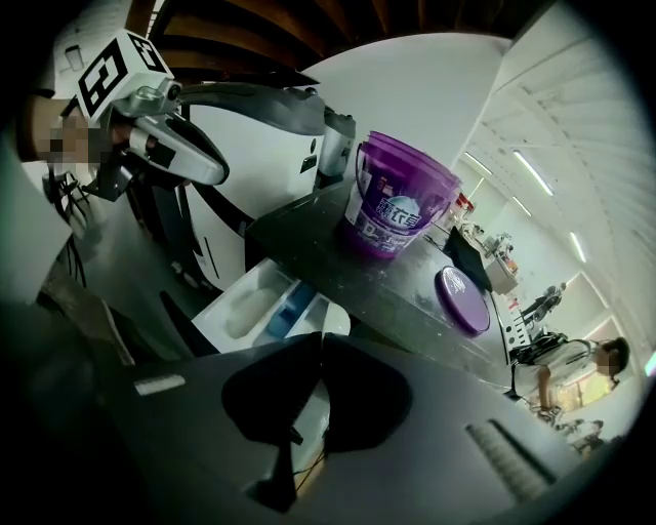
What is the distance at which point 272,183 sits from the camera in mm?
407

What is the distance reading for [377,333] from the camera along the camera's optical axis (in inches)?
6.61

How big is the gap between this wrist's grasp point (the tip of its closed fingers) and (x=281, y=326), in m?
0.110

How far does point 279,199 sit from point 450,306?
51.4 cm

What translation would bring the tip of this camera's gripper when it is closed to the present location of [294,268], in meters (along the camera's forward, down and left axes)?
(0.088, -0.038, 0.032)

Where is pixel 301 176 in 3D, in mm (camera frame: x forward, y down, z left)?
(503, -278, 82)

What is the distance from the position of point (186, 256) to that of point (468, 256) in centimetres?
116.7

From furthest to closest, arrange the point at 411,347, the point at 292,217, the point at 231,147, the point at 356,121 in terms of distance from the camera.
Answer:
the point at 356,121
the point at 231,147
the point at 292,217
the point at 411,347

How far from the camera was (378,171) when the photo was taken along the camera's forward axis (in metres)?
0.179

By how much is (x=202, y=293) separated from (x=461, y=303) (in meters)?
1.202

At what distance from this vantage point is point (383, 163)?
0.170m

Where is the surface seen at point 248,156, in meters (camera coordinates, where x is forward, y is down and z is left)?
(0.322, -0.248, 0.190)

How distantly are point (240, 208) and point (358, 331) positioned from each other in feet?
1.450

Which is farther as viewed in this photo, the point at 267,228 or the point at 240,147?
the point at 240,147

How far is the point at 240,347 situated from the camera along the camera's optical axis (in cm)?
15.2

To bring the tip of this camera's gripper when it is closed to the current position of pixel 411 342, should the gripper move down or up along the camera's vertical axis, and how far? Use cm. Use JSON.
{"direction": "down", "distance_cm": 5.5}

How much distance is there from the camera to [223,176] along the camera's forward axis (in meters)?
0.136

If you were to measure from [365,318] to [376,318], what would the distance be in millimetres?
16

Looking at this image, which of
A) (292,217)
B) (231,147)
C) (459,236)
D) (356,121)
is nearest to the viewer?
(292,217)

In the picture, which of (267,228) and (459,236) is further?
(459,236)

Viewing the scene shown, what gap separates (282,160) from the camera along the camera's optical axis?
379 mm

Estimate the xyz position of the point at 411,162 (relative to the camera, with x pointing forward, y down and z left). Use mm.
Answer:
(148, -108, -99)

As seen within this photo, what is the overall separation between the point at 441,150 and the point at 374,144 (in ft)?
4.603

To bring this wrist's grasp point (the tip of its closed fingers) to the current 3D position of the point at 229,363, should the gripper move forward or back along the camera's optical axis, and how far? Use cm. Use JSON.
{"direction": "back", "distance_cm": 5.4}

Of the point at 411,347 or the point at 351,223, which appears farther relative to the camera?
the point at 351,223

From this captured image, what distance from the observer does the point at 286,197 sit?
0.485 m

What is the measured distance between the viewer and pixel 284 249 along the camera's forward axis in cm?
20.9
